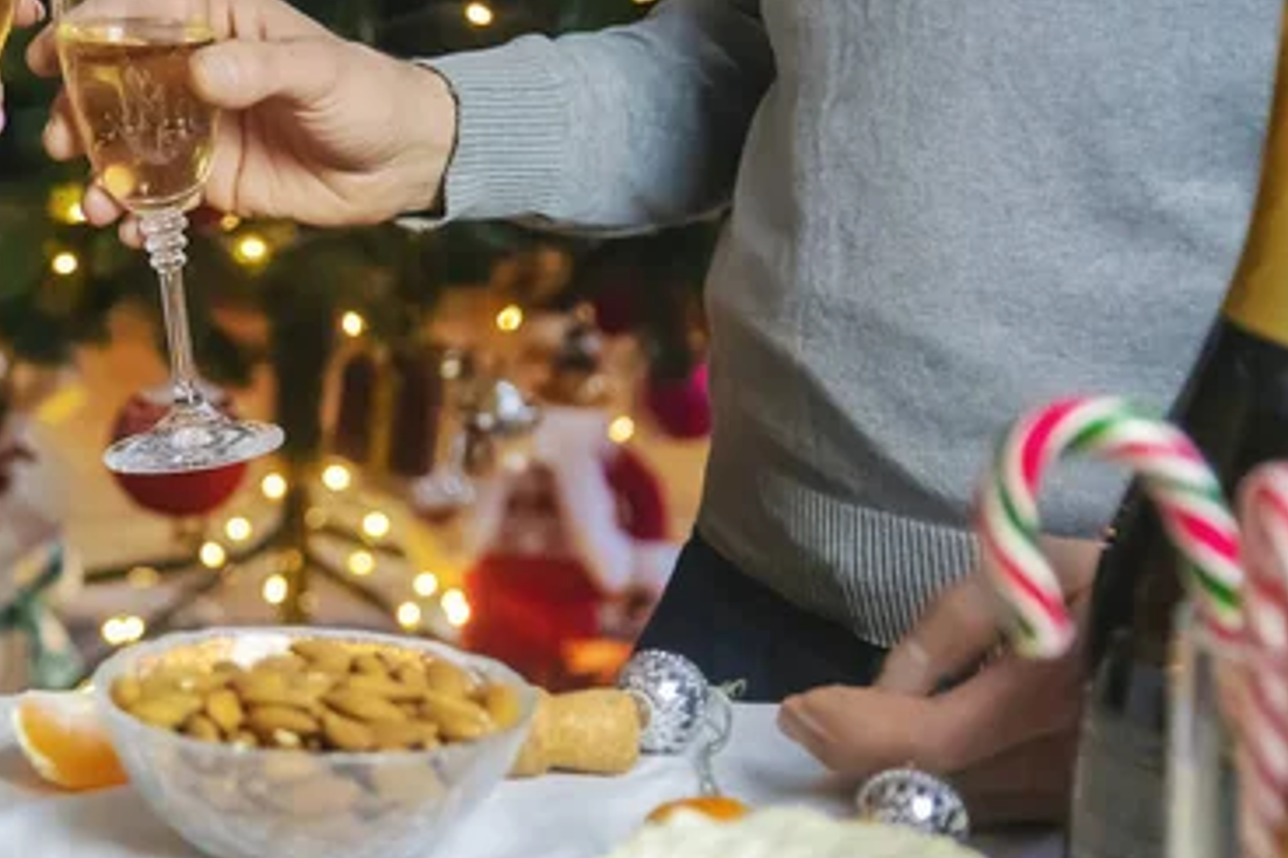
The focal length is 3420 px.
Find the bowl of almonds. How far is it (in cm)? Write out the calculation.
Location: (313, 744)
Edges: (110, 733), (516, 751)
Size in pixels = √((516 - 110)² + (751 - 733)²) = 406 px
Physical size ≈ 12.7 cm
Distance = focal length × physical size / size in pixels = 3420 × 12.7 / 406 = 107.0 cm
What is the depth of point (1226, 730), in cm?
88.1
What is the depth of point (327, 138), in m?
1.509
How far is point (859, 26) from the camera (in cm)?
139.4
